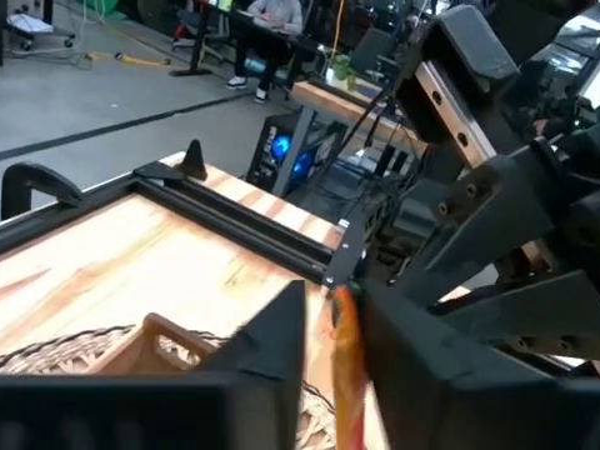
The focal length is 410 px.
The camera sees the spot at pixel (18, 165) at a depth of four hundred seventy-two millimetres.
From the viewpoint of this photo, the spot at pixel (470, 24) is one hundred forty-five millimetres away.
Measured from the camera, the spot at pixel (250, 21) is three thousand eight hundred fifteen millimetres away.
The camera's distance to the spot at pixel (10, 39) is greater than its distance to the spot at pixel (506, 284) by two thousand nine hundred millimetres.
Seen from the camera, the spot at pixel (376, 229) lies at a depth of five hundred one millimetres.
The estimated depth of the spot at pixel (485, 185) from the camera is one hundred forty-two millimetres.
